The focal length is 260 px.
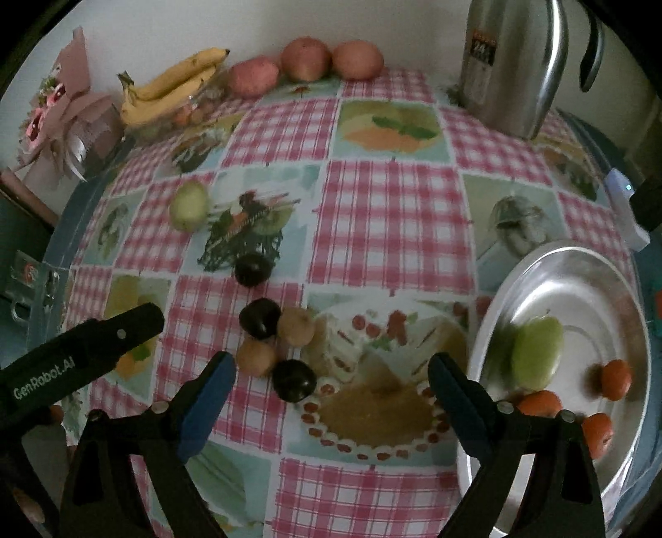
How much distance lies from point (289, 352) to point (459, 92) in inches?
14.71

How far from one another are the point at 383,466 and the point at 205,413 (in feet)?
0.397

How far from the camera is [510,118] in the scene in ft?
0.635

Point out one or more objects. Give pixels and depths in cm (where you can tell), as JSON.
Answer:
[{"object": "green pear", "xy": [537, 352], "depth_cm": 11.2}, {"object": "steel thermos", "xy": [509, 62]}, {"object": "gift bouquet", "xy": [66, 116]}, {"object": "metal plate", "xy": [587, 282]}]

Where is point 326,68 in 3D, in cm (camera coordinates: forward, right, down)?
(27.6, -0.5, -32.1)

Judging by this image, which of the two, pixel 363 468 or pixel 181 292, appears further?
pixel 181 292

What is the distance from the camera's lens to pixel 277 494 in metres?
0.131

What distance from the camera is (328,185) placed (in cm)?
21.1

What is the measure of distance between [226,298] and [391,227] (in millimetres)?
140

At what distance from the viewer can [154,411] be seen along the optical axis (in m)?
0.063

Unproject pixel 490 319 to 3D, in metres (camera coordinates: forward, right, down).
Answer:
(0.124, 0.092, 0.020)

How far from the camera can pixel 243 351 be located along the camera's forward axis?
6.02 inches

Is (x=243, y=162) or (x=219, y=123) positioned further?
(x=219, y=123)

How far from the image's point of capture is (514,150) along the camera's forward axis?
0.201m

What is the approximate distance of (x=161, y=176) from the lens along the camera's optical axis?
0.264 m

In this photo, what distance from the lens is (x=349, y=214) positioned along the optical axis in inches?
7.74

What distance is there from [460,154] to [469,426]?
0.784 ft

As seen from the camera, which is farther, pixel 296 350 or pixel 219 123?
pixel 219 123
